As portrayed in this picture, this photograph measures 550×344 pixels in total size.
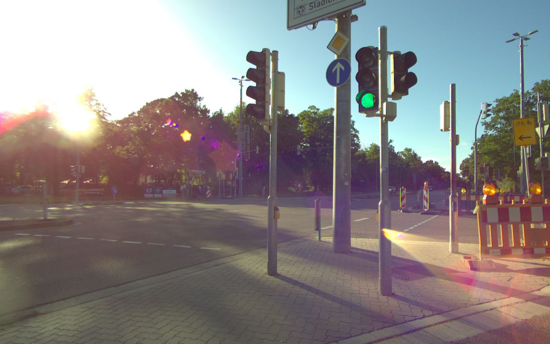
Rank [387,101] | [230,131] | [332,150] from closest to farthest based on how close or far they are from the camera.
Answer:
[387,101], [332,150], [230,131]

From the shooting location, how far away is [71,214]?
13058 mm

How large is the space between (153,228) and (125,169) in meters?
39.0

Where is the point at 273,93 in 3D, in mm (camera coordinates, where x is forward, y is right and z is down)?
(5016, -15, -1223)

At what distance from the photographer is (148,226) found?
955cm

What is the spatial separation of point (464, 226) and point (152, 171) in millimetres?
49149

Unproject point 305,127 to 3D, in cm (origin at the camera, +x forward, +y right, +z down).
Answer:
(6702, 656, -923)

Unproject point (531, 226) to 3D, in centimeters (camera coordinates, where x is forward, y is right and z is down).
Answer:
(1030, 876, 178)

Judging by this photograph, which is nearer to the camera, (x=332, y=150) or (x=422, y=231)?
(x=332, y=150)

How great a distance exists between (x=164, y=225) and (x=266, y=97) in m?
6.58

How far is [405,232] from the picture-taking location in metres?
8.83

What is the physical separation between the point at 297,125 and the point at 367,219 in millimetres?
63811

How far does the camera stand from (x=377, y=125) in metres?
4.21

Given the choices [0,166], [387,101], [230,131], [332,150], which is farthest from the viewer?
[0,166]

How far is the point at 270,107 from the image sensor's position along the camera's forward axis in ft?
16.2

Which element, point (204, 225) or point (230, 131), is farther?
point (230, 131)

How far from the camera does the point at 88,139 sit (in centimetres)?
4598

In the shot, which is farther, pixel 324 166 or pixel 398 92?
pixel 324 166

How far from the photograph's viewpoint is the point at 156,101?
2624 inches

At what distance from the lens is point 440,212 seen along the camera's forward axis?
1520 centimetres

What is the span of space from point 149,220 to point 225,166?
39686mm

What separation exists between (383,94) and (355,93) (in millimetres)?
386

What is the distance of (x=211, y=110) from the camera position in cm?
5224
